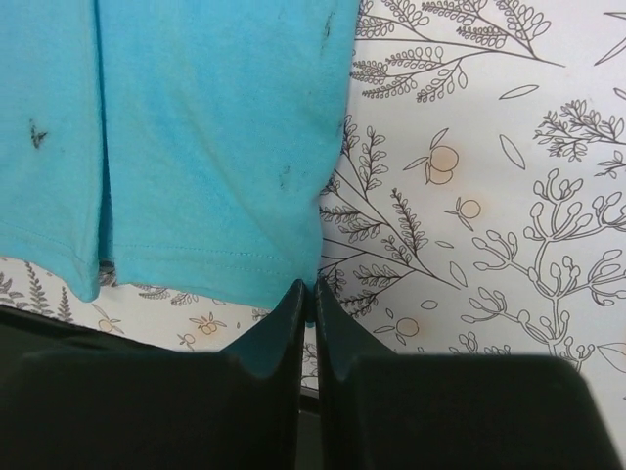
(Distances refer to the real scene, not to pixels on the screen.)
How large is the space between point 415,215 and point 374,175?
0.021 m

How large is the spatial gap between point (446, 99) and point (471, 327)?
3.42 inches

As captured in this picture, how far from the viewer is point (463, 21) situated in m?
0.117

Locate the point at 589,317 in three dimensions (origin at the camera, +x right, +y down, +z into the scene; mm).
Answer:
(100, 28, 138)

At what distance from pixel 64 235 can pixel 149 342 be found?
0.223 ft

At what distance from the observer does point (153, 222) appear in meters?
0.164

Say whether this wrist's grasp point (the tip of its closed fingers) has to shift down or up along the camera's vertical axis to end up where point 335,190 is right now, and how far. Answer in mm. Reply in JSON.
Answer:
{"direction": "up", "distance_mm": 38}

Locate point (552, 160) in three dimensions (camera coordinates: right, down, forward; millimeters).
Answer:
(77, -26, 123)

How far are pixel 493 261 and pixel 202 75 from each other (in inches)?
4.94

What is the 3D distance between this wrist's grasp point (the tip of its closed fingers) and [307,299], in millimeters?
28

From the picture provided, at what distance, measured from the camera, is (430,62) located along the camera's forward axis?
0.123 m

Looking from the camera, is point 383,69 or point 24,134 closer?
point 383,69

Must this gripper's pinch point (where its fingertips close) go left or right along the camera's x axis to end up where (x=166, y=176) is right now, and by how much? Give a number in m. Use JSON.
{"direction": "left", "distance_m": 0.058}

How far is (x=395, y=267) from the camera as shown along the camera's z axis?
0.151 meters

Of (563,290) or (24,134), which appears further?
(24,134)

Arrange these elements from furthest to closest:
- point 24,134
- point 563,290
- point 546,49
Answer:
point 24,134 > point 563,290 > point 546,49

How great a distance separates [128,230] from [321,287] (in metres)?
0.093

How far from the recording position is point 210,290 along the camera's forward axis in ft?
0.563

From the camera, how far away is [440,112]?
127 mm

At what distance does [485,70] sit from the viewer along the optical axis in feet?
0.393

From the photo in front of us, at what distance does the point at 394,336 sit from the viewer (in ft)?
0.531

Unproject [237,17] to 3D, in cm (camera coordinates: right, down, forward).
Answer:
(-2.6, -7.6, 13.0)

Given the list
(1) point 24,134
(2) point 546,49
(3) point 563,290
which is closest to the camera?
(2) point 546,49

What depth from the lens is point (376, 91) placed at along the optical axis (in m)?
0.131

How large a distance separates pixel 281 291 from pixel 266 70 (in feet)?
0.278

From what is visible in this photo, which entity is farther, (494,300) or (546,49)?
(494,300)

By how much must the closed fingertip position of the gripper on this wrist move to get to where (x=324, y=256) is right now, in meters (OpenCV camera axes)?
(0.006, -0.012, 0.008)
